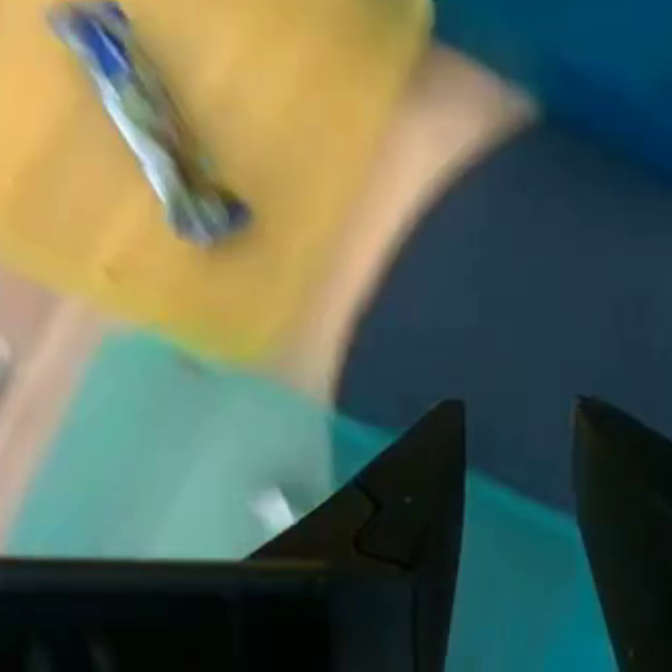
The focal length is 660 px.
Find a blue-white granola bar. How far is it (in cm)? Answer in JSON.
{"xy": [148, 123], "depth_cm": 30.6}
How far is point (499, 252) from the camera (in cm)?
34.5
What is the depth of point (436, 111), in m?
0.348
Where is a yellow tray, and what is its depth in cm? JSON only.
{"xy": [23, 164], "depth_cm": 32.4}
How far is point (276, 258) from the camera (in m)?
0.334
